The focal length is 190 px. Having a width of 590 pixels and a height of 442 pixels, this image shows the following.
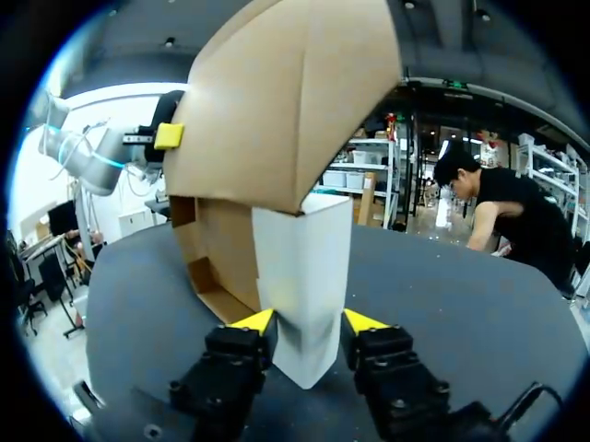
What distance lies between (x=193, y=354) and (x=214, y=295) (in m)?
0.096

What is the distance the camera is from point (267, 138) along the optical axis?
6.7 centimetres

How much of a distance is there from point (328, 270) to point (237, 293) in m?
0.160

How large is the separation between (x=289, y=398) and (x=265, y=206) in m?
0.139

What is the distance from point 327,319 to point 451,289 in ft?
0.840

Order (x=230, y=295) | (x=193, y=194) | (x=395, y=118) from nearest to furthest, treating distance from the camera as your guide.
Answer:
(x=193, y=194) < (x=230, y=295) < (x=395, y=118)

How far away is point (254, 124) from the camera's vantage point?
0.230ft

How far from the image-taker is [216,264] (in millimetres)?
218

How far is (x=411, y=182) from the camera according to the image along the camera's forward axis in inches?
83.68

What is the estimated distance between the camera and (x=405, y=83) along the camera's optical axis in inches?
79.31

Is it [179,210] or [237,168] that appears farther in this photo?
[179,210]

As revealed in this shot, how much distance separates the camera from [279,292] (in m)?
0.089

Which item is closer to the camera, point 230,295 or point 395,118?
point 230,295

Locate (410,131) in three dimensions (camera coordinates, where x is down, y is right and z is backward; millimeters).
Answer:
(-1412, 1364, -2042)

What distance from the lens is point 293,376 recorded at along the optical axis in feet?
0.384

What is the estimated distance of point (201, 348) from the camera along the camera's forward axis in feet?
0.473

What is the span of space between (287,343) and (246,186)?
0.090 meters

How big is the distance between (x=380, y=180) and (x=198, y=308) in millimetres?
2686

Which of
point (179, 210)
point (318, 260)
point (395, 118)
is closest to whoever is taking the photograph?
point (318, 260)

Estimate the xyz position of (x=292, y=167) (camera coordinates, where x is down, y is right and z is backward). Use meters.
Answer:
(-0.023, -0.005, -0.062)

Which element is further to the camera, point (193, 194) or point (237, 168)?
point (193, 194)

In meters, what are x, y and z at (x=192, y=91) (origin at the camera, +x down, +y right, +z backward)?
(-0.141, -0.113, -0.121)

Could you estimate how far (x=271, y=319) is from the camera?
9.1 centimetres
